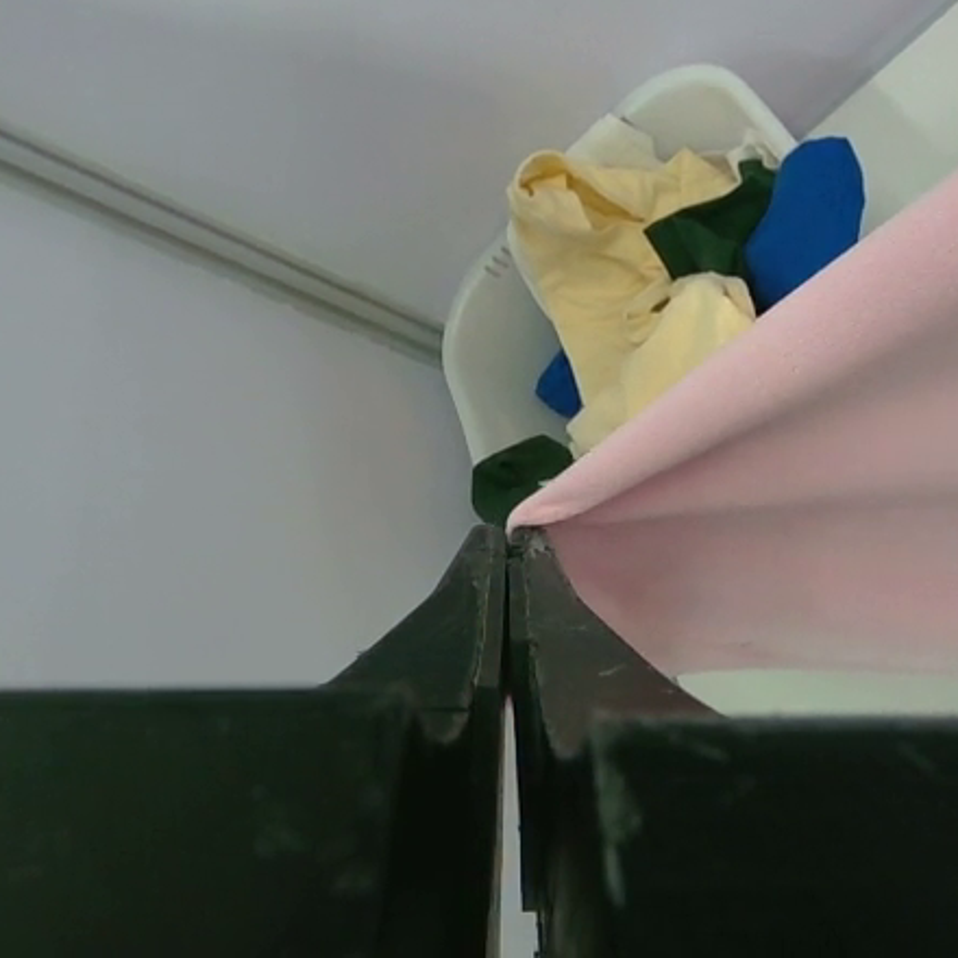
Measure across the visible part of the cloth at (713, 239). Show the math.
True size ≈ 8.1 cm
Opposite edges: (669, 269), (769, 202)
Size in pixels = sqrt((769 - 669)^2 + (269 - 202)^2) = 120 px
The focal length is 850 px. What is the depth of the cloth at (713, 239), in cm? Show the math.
Depth = focal length * true size / size in pixels = 850 * 8.1 / 120 = 57.4 cm
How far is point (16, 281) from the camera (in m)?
0.539
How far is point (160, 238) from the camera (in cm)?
65.8
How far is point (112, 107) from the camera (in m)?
0.599
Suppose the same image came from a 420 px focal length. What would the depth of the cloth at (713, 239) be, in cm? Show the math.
Depth = focal length * true size / size in pixels = 420 * 8.1 / 120 = 28.4 cm
